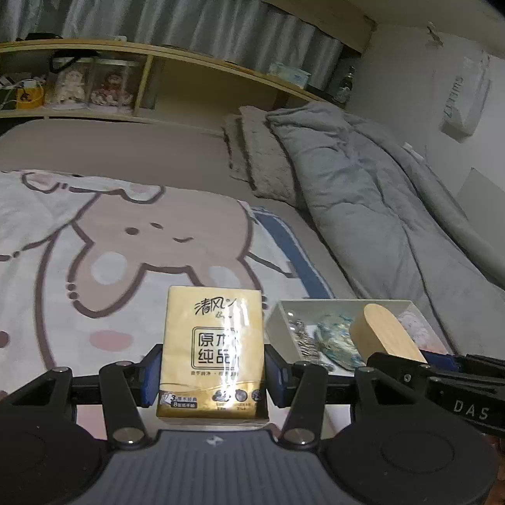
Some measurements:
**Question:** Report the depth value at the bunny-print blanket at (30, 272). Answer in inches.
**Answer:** Roughly 12.7 inches from the viewpoint.

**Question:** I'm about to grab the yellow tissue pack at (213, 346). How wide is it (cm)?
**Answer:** Around 4.8 centimeters across.

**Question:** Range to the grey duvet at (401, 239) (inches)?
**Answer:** Looks like 21.7 inches.

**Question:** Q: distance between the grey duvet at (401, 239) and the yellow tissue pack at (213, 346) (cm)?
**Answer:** ~60.6 centimeters

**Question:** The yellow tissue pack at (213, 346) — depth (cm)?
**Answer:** Roughly 13.6 centimeters from the viewpoint.

